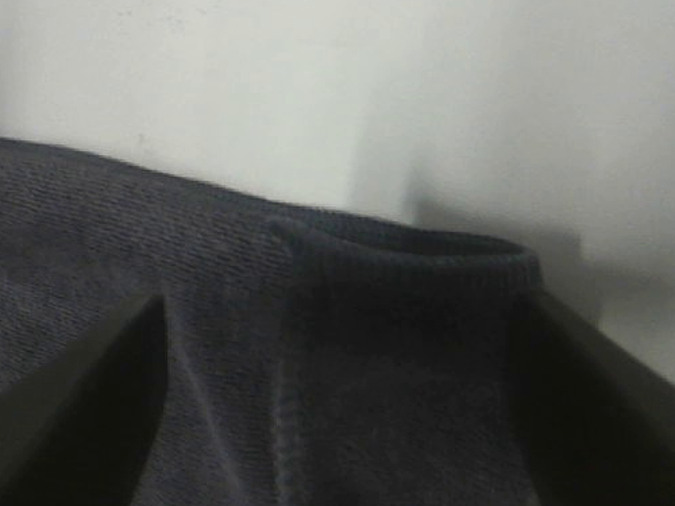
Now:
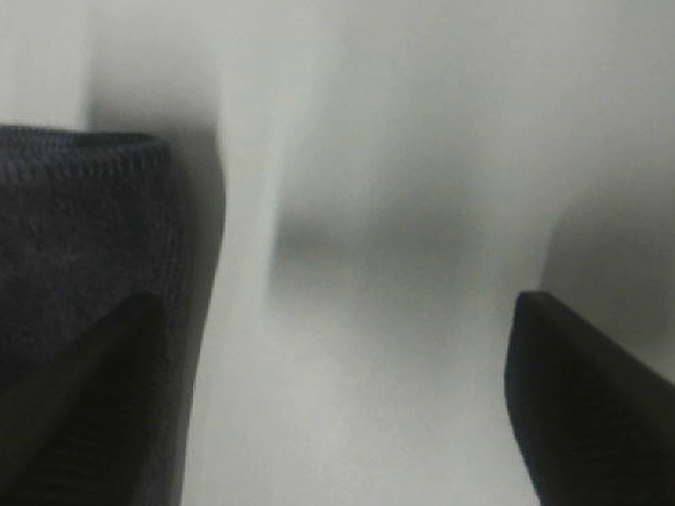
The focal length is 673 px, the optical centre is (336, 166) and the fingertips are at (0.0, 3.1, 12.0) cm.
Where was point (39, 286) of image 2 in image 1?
[376, 401]
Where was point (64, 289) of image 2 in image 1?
[401, 408]
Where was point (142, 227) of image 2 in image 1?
[516, 355]
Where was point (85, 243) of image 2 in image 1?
[453, 367]
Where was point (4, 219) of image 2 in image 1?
[379, 330]
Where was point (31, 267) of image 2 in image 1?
[375, 380]
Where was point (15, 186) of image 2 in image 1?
[406, 295]
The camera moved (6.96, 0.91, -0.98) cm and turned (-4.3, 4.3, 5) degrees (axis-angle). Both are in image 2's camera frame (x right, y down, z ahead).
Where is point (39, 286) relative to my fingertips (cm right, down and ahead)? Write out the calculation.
Match in image 1: (376, 401)
Lens distortion: small
With the camera's turn undone = (376, 401) rotated by (4.3, -4.3, -5) degrees = (343, 343)
Parallax in x = 343 - 39 = 304 px
Pixels from centre = 343 - 336 = 7 px
Depth = (focal length × move right - pixels from centre × move ahead) / parallax = (673 × 6.96 - 7 × (-0.98)) / 304 = (4684.08 - (-6.86)) / 304 = 4690.94 / 304 = 15.4 cm
Right of the camera = (x - centre x) × depth / focal length = (39 - 336) × 15.4 / 673 = -6.8 cm
Down from the camera = (y - centre y) × depth / focal length = (286 - 166) × 15.4 / 673 = 2.7 cm
From the fingertips = (right, down, depth) - fingertips = (-6.8, 2.7, 15.4) - (0.0, 3.1, 12.0) = (-6.8, -0.4, 3.4) cm
Would closing now pinch that exact spot? no
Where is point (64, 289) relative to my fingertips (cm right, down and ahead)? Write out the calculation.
Match in image 1: (401, 408)
Lens distortion: small
With the camera's turn undone = (401, 408) rotated by (4.3, -4.3, -5) degrees = (367, 347)
Parallax in x = 367 - 64 = 303 px
Pixels from centre = 367 - 336 = 31 px
Depth = (focal length × move right - pixels from centre × move ahead) / parallax = (673 × 6.96 - 31 × (-0.98)) / 303 = (4684.08 - (-30.38)) / 303 = 4714.46 / 303 = 15.6 cm
Right of the camera = (x - centre x) × depth / focal length = (64 - 336) × 15.6 / 673 = -6.3 cm
Down from the camera = (y - centre y) × depth / focal length = (289 - 166) × 15.6 / 673 = 2.9 cm
From the fingertips = (right, down, depth) - fingertips = (-6.3, 2.9, 15.6) - (0.0, 3.1, 12.0) = (-6.3, -0.2, 3.6) cm
Would closing now pinch that exact spot? no
